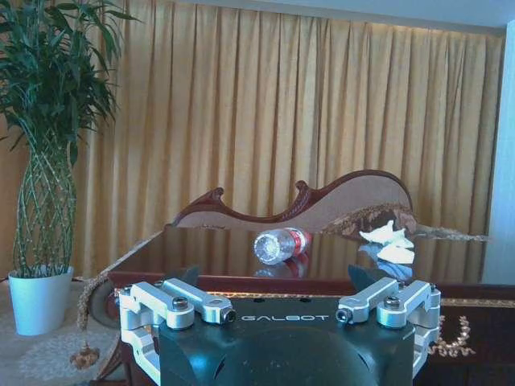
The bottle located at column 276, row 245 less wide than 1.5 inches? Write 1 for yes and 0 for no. 0
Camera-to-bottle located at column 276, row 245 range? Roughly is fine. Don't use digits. Twenty-three inches.
